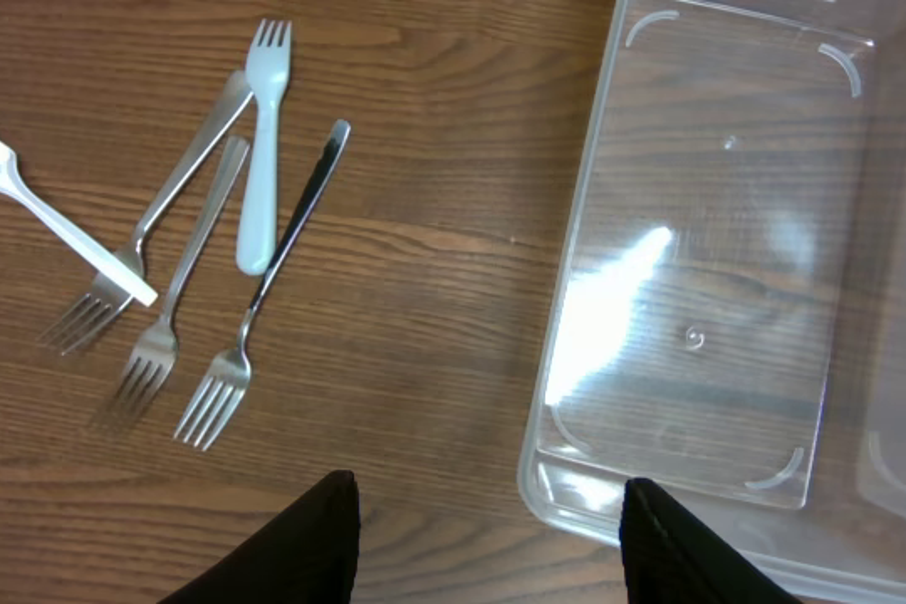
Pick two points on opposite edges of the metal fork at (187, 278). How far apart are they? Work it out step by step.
Real size ≈ 17.1 cm
Edges: (116, 428), (246, 157)
Size in pixels = √((246 − 116)² + (428 − 157)²) = 301 px
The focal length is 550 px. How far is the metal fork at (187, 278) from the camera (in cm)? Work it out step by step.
Depth = focal length × real size ÷ size in pixels = 550 × 17.1 ÷ 301 = 31.2 cm
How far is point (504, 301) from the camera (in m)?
0.315
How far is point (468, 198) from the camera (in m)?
0.322
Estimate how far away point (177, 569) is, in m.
0.295
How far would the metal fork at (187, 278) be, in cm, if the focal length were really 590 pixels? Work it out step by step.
Depth = focal length × real size ÷ size in pixels = 590 × 17.1 ÷ 301 = 33.5 cm
